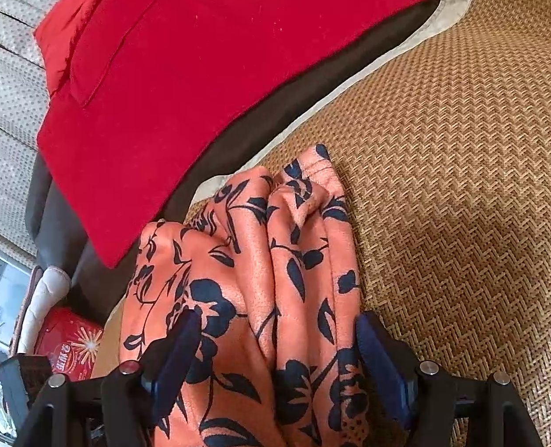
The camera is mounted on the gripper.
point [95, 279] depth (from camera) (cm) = 63.1
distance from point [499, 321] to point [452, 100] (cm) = 17.3
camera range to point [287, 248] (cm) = 13.9
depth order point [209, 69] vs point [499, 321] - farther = point [209, 69]
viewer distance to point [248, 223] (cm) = 14.8
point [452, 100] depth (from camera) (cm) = 17.2
